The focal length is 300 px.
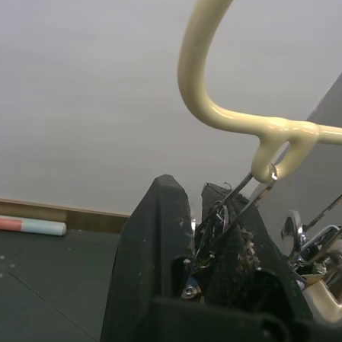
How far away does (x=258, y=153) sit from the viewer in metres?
0.086

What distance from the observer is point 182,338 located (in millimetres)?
50

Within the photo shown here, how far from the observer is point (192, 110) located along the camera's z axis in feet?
0.254

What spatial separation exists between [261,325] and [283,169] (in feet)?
0.161

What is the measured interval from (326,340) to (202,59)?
0.065m

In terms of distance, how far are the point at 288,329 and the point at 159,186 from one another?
4.5cm

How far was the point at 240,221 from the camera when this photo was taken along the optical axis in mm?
77

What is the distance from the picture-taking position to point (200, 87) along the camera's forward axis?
0.246 feet

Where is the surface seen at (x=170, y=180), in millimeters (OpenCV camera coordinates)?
(0, 3, 89)

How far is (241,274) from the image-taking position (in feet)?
0.223

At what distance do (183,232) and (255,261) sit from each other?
0.017m

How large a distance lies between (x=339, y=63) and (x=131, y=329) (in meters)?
0.961

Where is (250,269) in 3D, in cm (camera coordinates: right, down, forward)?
(1.8, 2.2, 6.7)

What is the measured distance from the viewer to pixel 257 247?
7.0cm

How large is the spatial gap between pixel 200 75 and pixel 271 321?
2.21 inches

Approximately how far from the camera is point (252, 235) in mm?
73

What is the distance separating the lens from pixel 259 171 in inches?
3.50

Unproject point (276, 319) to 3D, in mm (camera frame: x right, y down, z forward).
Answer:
(20, 29, 58)
